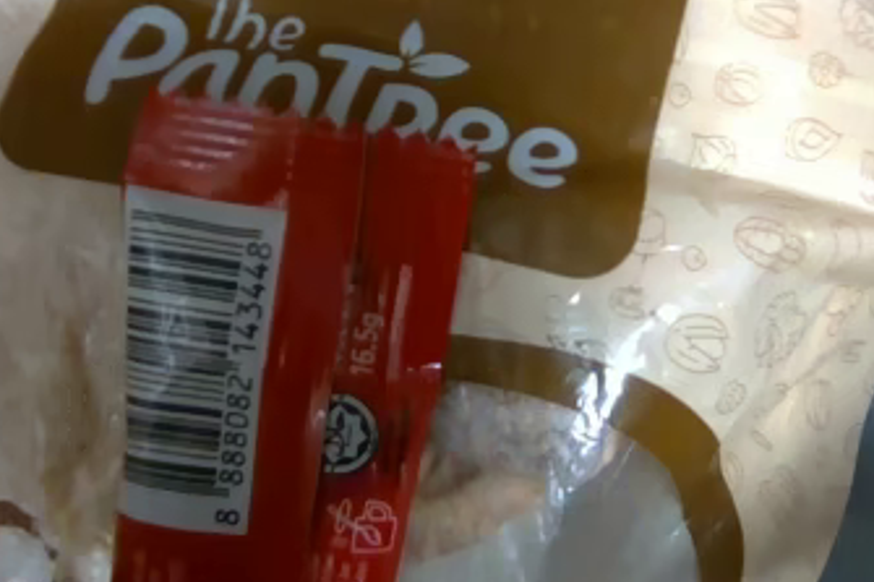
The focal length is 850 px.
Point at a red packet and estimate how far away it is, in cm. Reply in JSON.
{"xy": [246, 178], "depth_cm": 8.0}
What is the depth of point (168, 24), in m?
0.092
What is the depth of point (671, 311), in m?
0.091
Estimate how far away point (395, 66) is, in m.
0.089
